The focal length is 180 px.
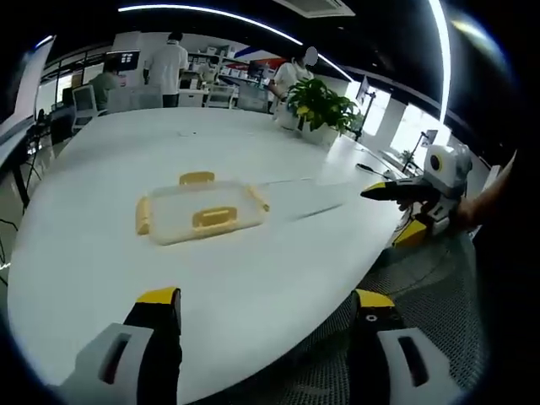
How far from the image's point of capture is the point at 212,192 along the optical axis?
0.965ft

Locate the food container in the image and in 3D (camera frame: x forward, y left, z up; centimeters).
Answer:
(201,213), at (20.4, 7.9, -0.5)

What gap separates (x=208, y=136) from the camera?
52.6cm

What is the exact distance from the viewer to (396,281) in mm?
226

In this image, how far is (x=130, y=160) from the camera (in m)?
0.305

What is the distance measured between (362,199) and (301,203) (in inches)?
9.31

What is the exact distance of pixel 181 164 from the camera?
346 millimetres

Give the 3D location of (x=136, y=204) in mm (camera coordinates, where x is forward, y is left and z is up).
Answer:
(220, 200, 6)

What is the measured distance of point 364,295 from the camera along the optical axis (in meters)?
0.091

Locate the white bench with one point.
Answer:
[101,253]

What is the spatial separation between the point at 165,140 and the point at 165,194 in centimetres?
27.1

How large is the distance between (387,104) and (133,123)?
5.882m

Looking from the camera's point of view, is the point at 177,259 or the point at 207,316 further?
the point at 177,259

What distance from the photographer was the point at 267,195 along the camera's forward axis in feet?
1.102

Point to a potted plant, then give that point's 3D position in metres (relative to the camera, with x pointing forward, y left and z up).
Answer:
(321, 107), at (0.702, -0.248, 0.466)

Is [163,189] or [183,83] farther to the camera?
[183,83]

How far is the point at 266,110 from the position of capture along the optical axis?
2.492 meters

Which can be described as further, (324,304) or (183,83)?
(183,83)

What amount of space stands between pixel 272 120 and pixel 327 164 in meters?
0.622

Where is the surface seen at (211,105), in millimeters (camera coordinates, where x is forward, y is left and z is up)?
(2650, 977, 1800)
